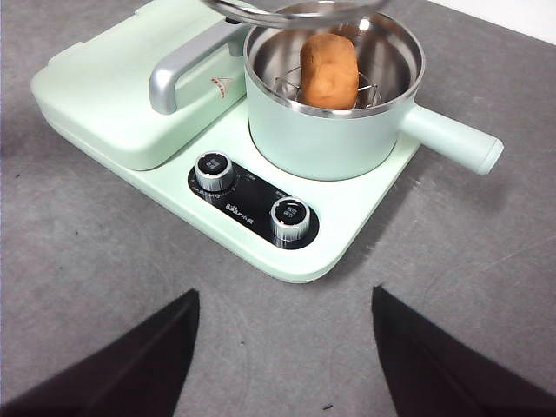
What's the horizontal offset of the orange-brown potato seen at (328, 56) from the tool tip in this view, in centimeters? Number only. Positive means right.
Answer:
4
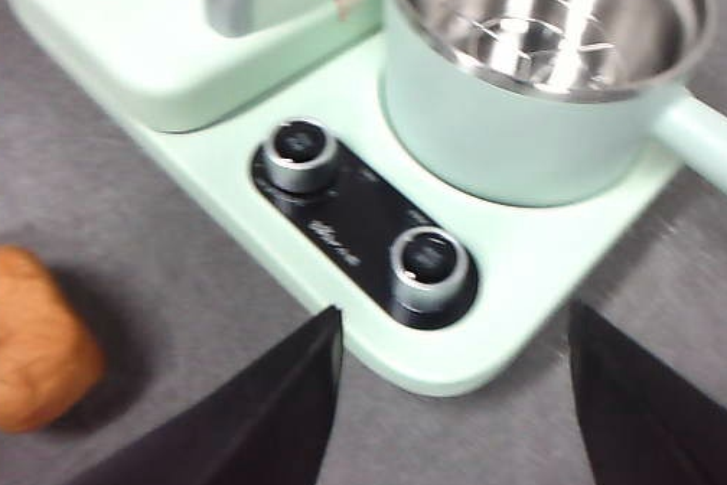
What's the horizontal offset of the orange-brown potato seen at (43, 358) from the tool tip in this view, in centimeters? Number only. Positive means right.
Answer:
-17
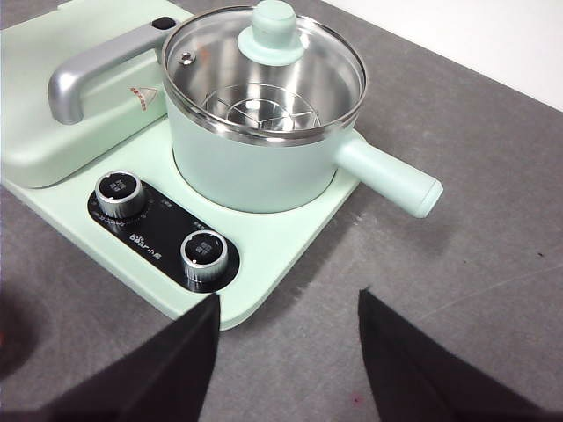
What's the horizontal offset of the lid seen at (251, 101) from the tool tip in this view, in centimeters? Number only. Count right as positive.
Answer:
-3
